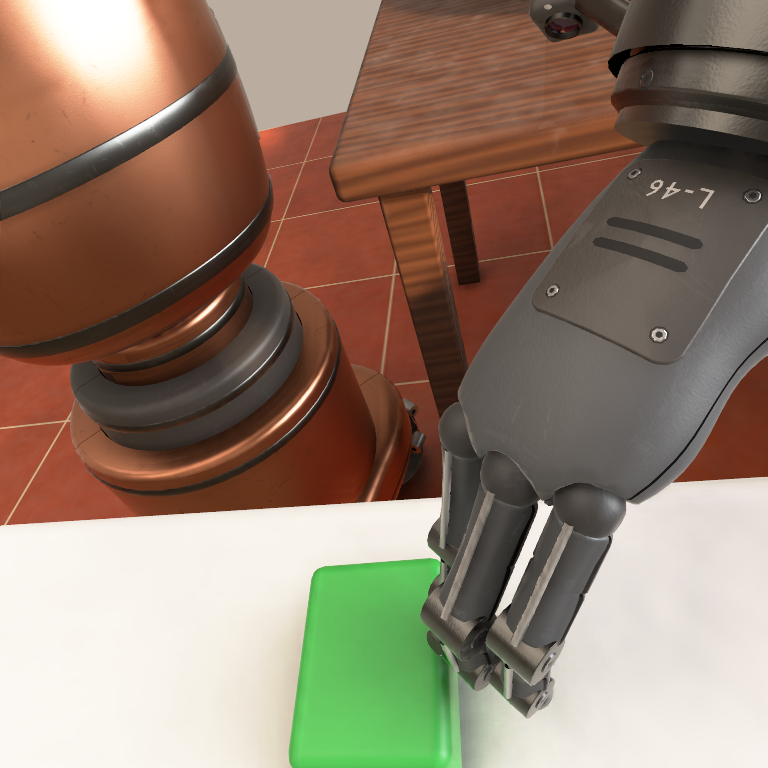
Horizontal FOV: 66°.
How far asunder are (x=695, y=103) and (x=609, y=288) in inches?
1.37

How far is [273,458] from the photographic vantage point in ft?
2.397

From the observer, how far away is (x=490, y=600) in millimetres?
137

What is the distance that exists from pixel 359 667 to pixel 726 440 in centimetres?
112.2

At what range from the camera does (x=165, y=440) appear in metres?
0.715

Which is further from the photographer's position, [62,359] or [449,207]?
[449,207]

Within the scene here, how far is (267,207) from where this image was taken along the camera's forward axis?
648 millimetres

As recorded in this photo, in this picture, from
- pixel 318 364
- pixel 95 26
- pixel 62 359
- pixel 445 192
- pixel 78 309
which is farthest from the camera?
pixel 445 192

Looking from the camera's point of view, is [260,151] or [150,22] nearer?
[150,22]

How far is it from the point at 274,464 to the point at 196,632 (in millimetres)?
507

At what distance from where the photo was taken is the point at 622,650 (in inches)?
7.53

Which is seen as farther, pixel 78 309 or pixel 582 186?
pixel 582 186

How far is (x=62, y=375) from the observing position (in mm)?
1797

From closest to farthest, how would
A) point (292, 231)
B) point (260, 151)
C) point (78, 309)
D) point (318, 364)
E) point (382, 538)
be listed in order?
point (382, 538) < point (78, 309) < point (260, 151) < point (318, 364) < point (292, 231)

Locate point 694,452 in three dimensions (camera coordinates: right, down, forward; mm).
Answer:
(60, 13, 114)

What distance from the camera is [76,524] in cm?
29.2

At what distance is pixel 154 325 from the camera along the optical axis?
0.590 metres

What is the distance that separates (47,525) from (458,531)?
239mm

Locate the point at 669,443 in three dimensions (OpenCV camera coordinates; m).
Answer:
(0.053, 0.011, 0.111)

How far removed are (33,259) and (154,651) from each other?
15.32 inches

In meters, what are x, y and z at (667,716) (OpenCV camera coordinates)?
(0.084, 0.099, 0.176)

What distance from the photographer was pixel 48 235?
0.484 meters

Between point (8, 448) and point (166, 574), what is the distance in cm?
165.1
